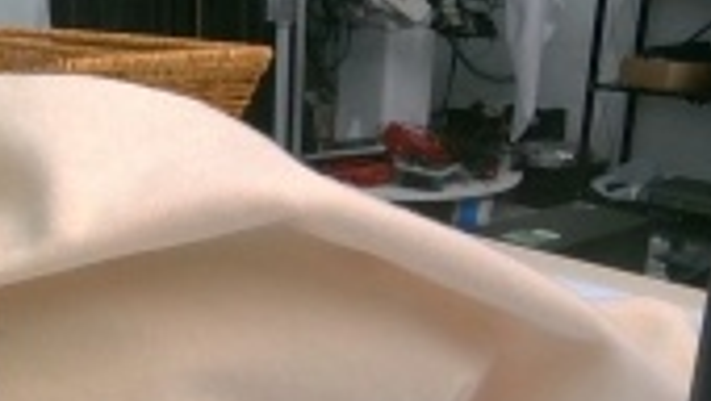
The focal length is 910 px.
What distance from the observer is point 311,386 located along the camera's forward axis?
19.4 centimetres

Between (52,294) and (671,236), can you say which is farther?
(671,236)

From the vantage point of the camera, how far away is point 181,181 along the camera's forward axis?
6.44 inches

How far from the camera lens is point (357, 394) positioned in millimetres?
199

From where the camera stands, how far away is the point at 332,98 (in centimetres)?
312.9

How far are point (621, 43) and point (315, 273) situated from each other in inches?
125.09

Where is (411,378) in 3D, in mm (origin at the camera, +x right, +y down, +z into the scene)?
(12, 40, 204)

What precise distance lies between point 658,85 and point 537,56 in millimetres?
398

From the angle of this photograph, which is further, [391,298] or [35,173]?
[391,298]

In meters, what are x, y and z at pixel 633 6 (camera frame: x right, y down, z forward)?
(0.904, -0.636, 3.152)

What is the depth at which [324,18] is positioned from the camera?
2.91m

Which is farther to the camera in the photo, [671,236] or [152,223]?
[671,236]

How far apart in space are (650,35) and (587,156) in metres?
0.44

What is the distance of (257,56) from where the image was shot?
539mm

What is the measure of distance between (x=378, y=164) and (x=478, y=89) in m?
0.66

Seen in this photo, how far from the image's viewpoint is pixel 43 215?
15.4cm

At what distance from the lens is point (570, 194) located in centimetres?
316.0

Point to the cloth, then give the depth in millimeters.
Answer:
[211, 340], 185 millimeters
